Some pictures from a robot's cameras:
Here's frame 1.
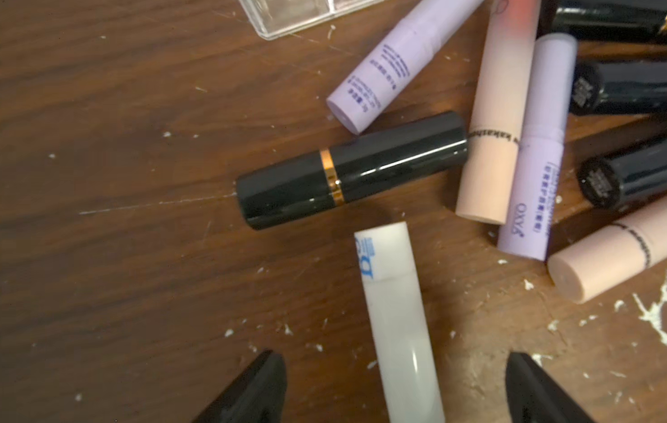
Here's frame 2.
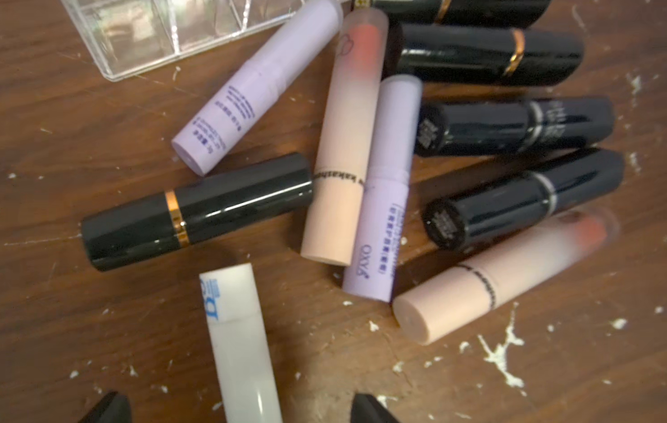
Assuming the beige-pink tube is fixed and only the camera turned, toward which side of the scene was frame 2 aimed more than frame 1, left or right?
right
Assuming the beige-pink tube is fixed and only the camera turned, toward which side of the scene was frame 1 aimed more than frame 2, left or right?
left
